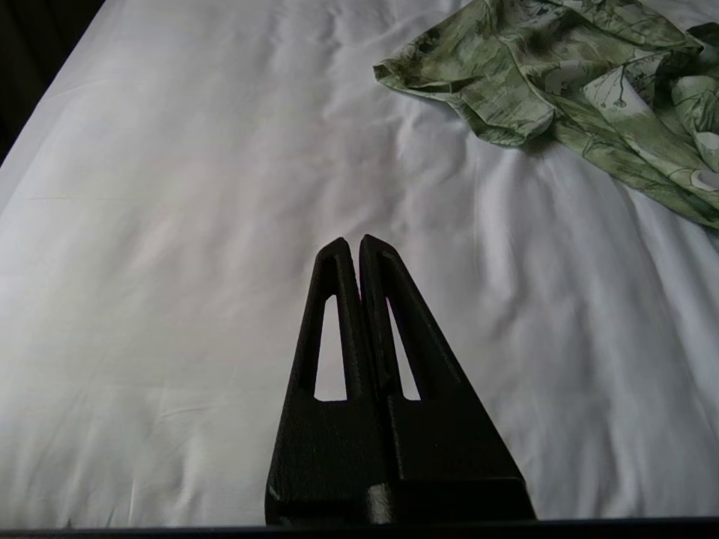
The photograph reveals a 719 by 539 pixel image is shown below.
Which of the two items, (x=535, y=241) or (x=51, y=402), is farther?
(x=535, y=241)

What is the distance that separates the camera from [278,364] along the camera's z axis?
0.988 ft

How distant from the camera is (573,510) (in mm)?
291

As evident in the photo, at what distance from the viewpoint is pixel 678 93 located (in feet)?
1.593

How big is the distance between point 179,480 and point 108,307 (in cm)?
12.2

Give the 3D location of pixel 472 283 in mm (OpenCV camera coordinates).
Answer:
(82, 10, 368)

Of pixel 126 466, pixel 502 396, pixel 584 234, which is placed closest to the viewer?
pixel 126 466

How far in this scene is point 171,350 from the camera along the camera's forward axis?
0.946 ft

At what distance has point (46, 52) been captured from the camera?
1.286 meters

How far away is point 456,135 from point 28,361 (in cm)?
39.0

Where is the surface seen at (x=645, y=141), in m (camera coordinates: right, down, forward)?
(0.240, -0.108, 0.437)

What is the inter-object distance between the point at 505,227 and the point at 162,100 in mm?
323

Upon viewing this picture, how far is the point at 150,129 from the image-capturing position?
403 millimetres

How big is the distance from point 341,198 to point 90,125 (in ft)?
0.732

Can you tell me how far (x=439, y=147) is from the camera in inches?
17.74

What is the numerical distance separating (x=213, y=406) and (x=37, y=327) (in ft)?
0.409

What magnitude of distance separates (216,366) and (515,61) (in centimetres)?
42.2

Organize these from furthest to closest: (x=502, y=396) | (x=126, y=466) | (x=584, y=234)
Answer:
(x=584, y=234) > (x=502, y=396) > (x=126, y=466)

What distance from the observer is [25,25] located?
1.212 metres

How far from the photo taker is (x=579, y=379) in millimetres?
333

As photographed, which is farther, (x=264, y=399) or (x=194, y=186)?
(x=194, y=186)

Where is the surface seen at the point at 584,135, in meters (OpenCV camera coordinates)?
(0.197, -0.119, 0.451)

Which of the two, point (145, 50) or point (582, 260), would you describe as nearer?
point (582, 260)
